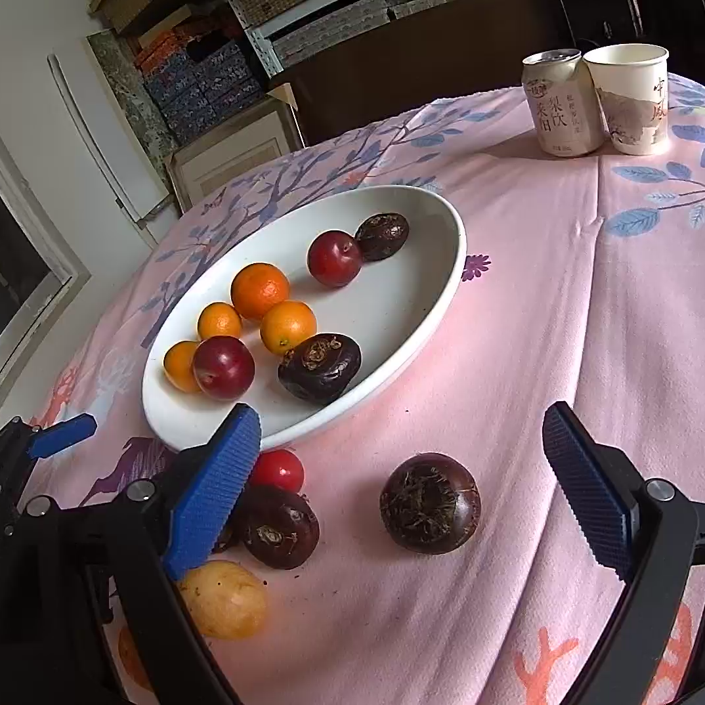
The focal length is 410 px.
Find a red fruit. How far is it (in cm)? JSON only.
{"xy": [333, 258], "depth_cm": 27.0}
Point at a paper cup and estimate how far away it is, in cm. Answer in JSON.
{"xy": [628, 75], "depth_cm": 23.1}
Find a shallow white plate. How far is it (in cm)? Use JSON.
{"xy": [391, 309], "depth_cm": 25.3}
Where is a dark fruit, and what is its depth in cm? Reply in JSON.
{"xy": [431, 499], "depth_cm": 13.7}
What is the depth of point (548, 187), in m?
0.297
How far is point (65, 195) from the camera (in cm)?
102.3
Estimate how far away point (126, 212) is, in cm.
126.1
